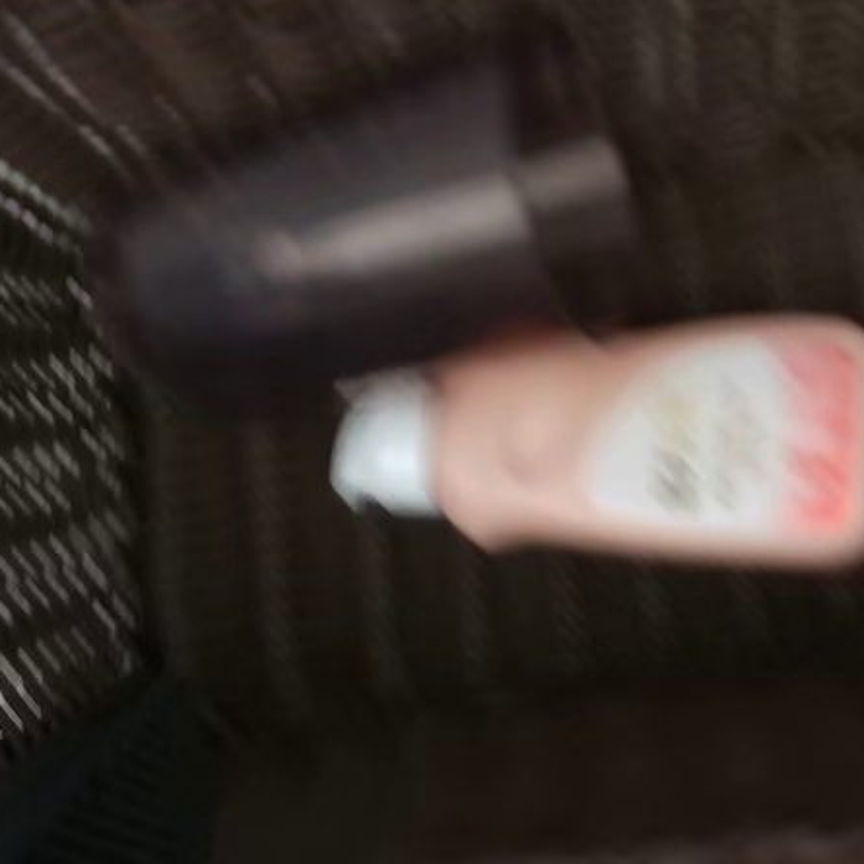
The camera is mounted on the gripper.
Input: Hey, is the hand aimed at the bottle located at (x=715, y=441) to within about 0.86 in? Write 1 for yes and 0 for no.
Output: 0
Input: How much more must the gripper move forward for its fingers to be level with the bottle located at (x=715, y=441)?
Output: 113 mm
